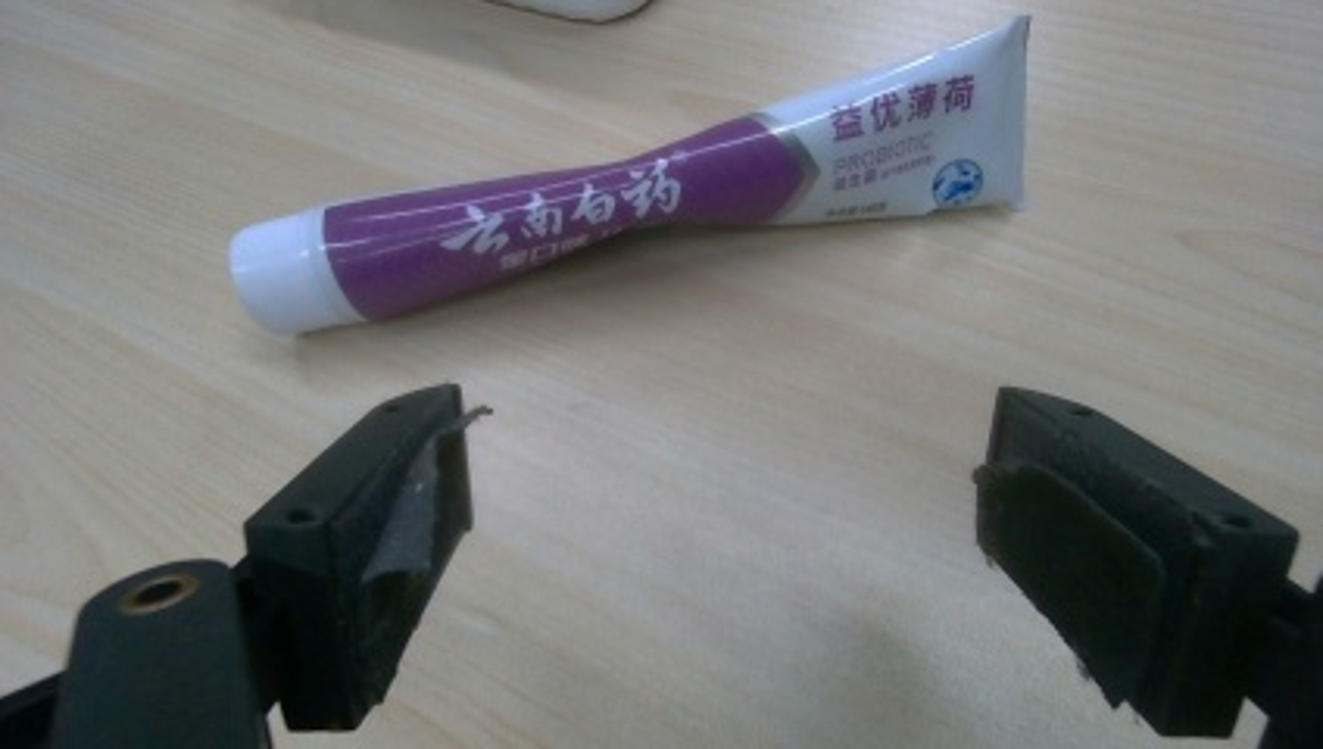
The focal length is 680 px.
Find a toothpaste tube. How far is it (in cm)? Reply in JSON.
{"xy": [893, 145], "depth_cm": 15.8}
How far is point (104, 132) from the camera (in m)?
0.224
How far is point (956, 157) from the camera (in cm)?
16.4
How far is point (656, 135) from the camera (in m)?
0.204
